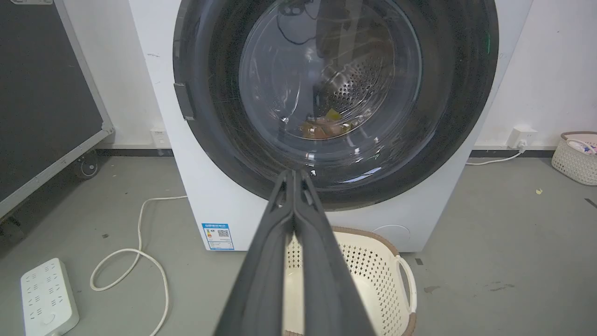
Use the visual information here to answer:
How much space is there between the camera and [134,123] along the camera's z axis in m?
1.054

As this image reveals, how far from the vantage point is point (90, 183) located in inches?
38.47

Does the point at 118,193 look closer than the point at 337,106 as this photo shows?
No

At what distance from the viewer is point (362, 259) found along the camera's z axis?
577 millimetres

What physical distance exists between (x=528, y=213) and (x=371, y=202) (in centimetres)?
76.2

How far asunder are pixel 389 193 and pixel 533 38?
96.5 centimetres

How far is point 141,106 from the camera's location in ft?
3.297

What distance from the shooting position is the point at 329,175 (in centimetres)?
46.1

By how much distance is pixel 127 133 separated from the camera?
108.2cm

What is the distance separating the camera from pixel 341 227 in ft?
1.832

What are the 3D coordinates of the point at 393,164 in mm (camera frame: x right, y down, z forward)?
(182, 1, 431)

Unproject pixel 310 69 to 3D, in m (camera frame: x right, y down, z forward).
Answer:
(0.024, -0.171, 0.411)

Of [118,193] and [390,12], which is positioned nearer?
[390,12]

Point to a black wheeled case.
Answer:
(42, 93)

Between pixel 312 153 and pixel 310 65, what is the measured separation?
17.6 centimetres

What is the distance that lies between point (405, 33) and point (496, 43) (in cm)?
12.3

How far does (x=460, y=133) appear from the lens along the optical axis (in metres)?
0.381

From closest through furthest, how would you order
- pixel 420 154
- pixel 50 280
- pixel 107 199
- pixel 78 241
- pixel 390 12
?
pixel 390 12 < pixel 420 154 < pixel 50 280 < pixel 78 241 < pixel 107 199
